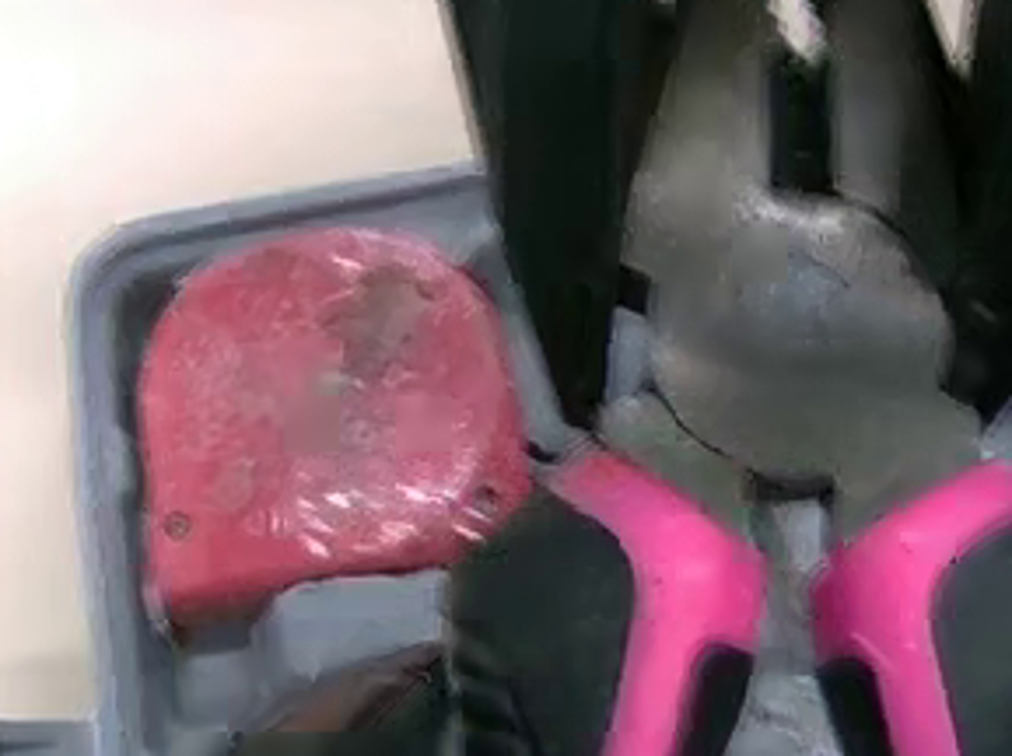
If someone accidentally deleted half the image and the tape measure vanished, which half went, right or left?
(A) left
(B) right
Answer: A
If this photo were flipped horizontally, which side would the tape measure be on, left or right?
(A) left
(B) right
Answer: B
